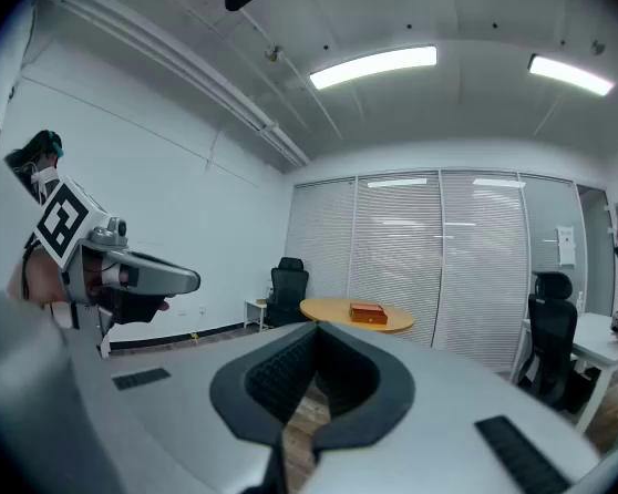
Operator: How much is the distance from the point at (395, 202) to the point at (351, 129)? Measure in feet.
Robot: 5.0 feet
Operator: Between the point at (441, 167) and the point at (335, 164), what's closest to the camera?
Robot: the point at (441, 167)
Operator: Is the point at (419, 251) or is the point at (351, 129) the farther one from the camera?
Robot: the point at (351, 129)
Operator: Which lies at the greater depth: the point at (395, 202) or the point at (424, 314)?
Robot: the point at (395, 202)
